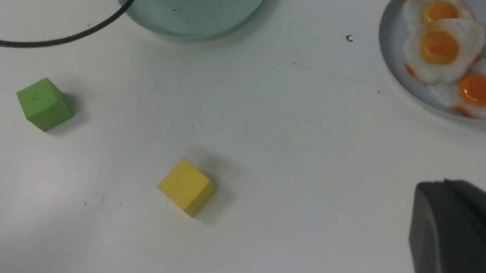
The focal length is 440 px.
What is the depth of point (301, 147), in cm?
44.2
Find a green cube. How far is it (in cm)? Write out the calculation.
Position in the image: (44, 104)
Edges: (34, 83), (56, 126)
Span in the image = √((56 - 34)² + (126 - 83)²) = 48 px
Real span ≈ 4.9 cm
Distance = focal length · real span / span in the image = 440 · 4.9 / 48 = 44.9 cm
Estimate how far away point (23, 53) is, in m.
0.51
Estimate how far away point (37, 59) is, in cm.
50.3
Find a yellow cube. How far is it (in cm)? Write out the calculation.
Position in the image: (187, 186)
Edges: (170, 171), (206, 203)
Span in the image = √((206 - 170)² + (203 - 171)²) = 48 px
Real span ≈ 4.5 cm
Distance = focal length · real span / span in the image = 440 · 4.5 / 48 = 41.2 cm
